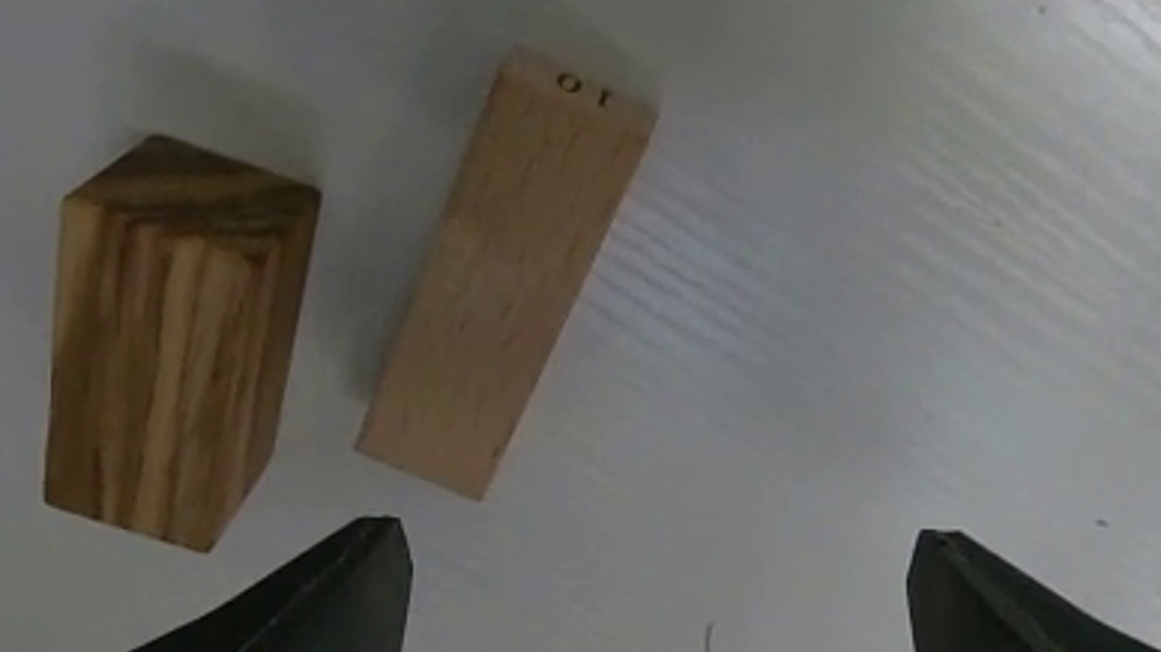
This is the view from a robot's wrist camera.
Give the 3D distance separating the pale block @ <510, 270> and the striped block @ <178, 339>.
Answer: ~0.052 m
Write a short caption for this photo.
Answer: Two wooden blocks lie on a pale surface in front of a dark gripper.
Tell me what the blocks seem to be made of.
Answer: They seem to be made of wood.
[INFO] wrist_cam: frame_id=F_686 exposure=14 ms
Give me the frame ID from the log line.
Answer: The frame ID is F_686.
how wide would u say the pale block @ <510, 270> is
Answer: ~0.024 m
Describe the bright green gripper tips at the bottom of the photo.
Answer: The gripper tips at the bottom are black or very dark, not bright green.
